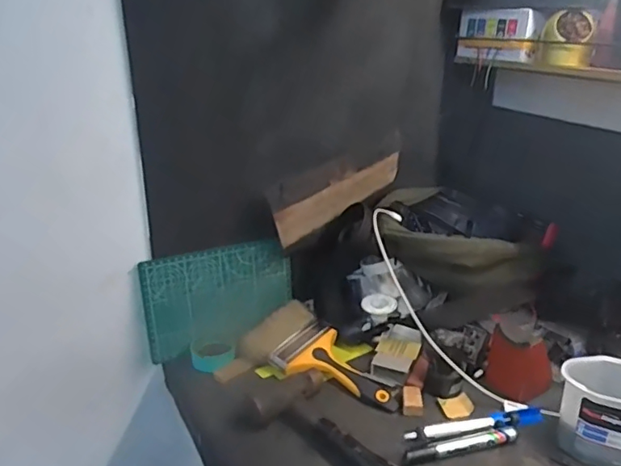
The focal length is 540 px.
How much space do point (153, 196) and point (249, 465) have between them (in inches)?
13.99

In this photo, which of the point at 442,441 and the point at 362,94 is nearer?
the point at 442,441

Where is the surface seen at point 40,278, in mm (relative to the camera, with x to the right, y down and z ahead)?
(-316, 54, 666)

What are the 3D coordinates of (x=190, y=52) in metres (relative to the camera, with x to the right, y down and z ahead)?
(-0.144, -0.220, 0.676)

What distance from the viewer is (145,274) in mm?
730

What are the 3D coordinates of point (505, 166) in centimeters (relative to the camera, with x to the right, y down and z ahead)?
(35.0, -11.8, 93.1)

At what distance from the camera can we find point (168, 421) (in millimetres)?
840

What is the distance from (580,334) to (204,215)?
1.861ft

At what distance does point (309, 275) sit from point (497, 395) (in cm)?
32.9

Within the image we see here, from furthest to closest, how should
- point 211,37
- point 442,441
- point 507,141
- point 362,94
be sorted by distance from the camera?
point 507,141 → point 362,94 → point 211,37 → point 442,441

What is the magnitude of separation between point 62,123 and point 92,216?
145 millimetres

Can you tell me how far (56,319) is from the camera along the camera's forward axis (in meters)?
0.727

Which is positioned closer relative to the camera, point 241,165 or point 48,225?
point 48,225

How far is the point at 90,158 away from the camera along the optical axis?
61.3 centimetres

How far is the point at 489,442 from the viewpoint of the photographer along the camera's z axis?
606mm

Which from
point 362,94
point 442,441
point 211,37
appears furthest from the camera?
point 362,94

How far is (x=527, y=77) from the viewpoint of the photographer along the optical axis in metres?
0.855

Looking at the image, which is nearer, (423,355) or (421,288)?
(423,355)

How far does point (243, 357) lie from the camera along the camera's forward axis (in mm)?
749

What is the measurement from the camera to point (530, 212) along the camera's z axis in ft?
2.874

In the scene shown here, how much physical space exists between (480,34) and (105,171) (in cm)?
55.8

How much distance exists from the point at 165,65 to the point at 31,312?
1.138 feet

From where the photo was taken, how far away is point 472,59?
0.798 meters
